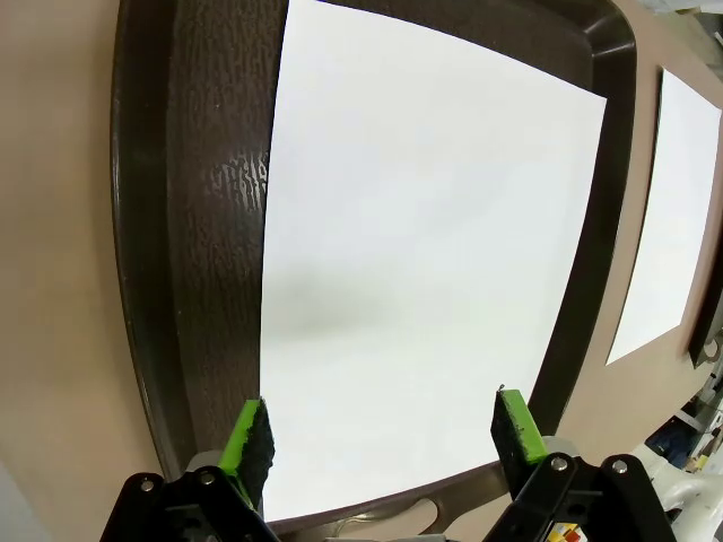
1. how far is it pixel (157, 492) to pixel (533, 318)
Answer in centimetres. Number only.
25.5
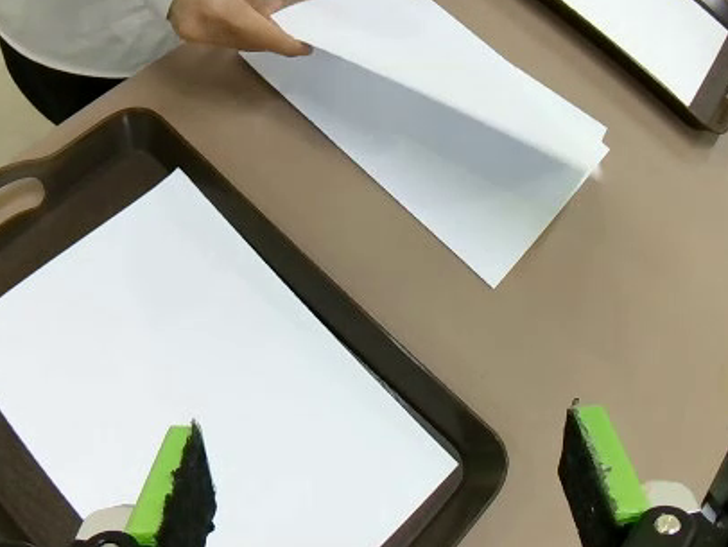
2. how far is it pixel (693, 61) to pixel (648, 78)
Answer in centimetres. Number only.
12.7
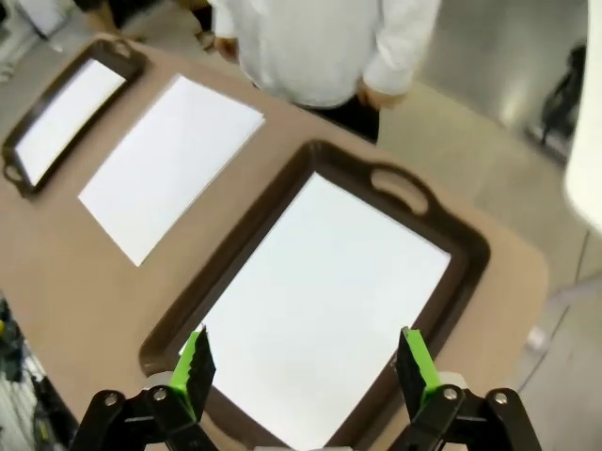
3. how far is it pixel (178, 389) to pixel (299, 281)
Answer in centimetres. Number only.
31.3
